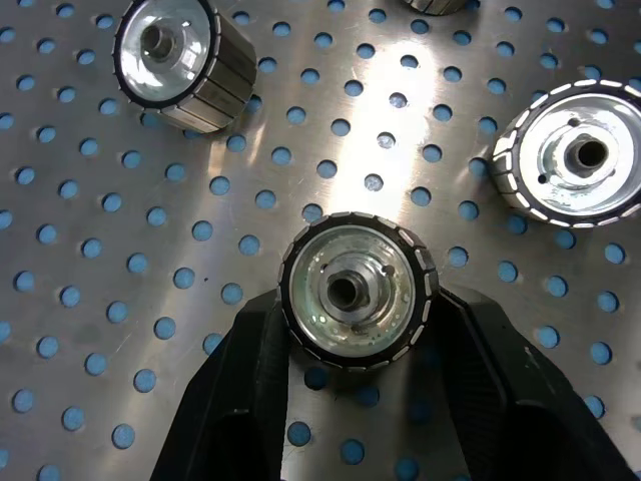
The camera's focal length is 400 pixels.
### I need to know if the spot at pixel [519, 111] is closer than 0.2 m to the camera.
yes

### Quick one: depth of the spot at pixel [418, 362] in metres? Number only.
0.109

### Is it the spot at pixel [313, 409] or the spot at pixel [617, 26] that's closer to the camera?
spot at pixel [313, 409]

### The spot at pixel [494, 111] is how far from the camera in metres? Number only.
0.127

